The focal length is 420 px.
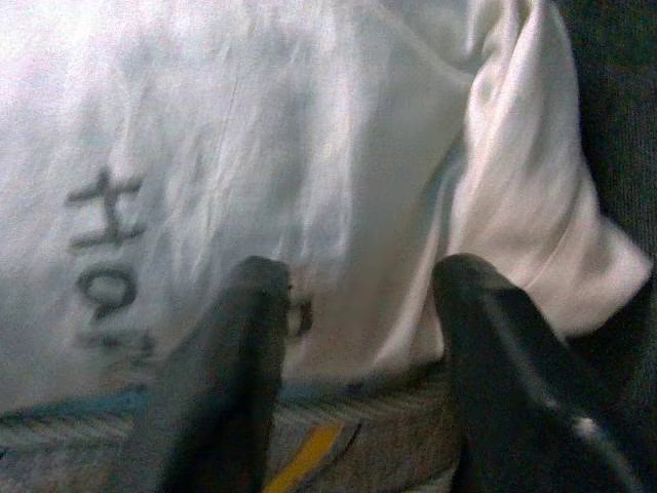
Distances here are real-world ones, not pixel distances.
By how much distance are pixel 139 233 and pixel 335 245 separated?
5.5 centimetres

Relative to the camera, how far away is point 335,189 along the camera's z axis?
4.75 inches

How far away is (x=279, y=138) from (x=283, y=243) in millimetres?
30

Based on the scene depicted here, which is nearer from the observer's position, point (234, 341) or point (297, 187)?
point (234, 341)

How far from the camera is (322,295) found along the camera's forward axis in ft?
0.429

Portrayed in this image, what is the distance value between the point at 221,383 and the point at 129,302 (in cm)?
7.2

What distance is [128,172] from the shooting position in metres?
0.112

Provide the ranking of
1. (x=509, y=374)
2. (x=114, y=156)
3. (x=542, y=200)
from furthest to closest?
(x=542, y=200) → (x=114, y=156) → (x=509, y=374)

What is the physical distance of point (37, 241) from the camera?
111 millimetres

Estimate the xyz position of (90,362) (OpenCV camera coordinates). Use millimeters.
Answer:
(-74, 37, 130)

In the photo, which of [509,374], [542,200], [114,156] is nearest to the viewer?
[509,374]

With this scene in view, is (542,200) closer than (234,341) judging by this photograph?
No

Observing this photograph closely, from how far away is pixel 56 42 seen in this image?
0.369 feet

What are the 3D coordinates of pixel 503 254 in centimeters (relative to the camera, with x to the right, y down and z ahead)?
(5.8, 0.4, 13.9)

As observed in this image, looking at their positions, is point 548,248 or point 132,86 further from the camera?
point 548,248

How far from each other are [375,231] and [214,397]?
0.079m

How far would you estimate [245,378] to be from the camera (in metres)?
0.062

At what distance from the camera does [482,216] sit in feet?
0.444

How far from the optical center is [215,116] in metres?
0.115

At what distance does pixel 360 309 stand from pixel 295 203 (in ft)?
0.144

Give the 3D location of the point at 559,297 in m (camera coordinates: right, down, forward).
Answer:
(0.076, 0.018, 0.139)

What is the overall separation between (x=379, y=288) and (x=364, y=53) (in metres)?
0.072

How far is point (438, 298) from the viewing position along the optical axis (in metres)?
0.118
